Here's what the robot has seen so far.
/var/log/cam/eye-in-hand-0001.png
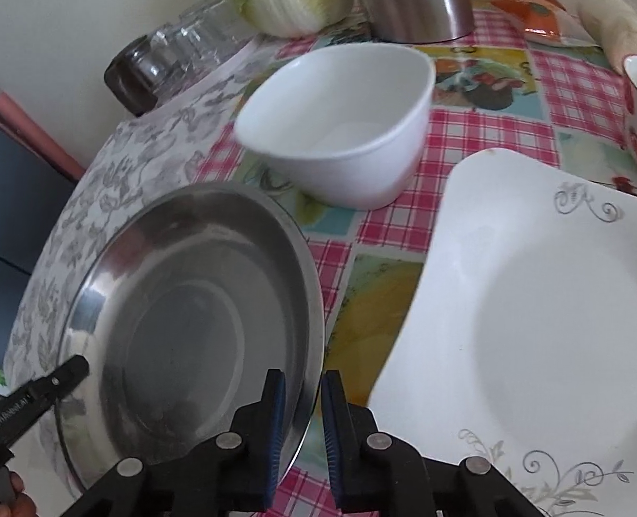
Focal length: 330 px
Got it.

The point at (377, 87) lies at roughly 0.193 metres from the camera.
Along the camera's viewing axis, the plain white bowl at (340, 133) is 0.230 metres out.
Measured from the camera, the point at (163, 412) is 0.175 metres away.
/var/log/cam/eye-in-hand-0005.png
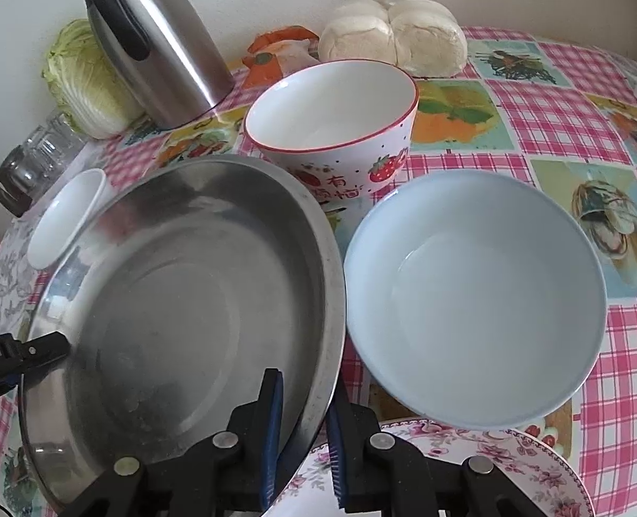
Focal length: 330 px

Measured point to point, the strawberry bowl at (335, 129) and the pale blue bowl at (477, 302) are 0.180 metres apart.
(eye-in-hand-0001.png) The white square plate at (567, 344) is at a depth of 0.113 metres.
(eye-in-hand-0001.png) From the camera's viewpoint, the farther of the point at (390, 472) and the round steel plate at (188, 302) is the round steel plate at (188, 302).
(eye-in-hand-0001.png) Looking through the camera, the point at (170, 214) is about 0.212 metres away.
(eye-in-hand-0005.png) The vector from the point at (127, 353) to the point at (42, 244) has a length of 0.189 metres.
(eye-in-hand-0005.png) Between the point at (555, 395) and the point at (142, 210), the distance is 0.259 metres.
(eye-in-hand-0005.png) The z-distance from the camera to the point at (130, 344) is 0.175 metres.
